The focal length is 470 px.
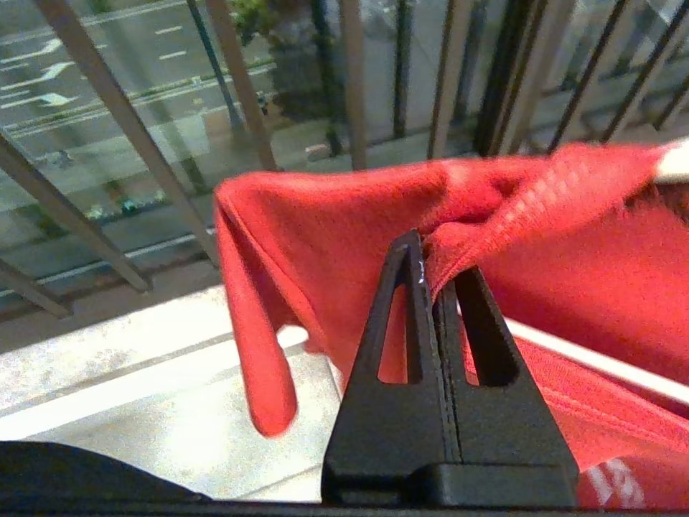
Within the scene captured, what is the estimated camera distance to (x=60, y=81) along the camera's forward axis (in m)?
0.502

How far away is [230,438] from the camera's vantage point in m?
1.006

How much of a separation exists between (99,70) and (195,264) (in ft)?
1.254

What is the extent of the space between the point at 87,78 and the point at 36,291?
0.398m

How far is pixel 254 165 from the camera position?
0.716 meters

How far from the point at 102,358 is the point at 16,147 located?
1.287ft

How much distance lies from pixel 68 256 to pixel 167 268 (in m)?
0.146

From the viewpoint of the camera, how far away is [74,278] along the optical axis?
80.5cm

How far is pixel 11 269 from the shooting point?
71.4 cm

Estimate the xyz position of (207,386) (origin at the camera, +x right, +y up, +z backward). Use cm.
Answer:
(-30.1, -28.5, -106.1)

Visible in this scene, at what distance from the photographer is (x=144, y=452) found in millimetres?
1001

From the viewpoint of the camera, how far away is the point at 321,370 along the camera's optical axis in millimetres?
1060

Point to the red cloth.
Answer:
(606, 273)

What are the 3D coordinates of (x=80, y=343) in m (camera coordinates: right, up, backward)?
(-0.447, -0.145, -0.826)

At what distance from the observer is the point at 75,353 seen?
818 millimetres
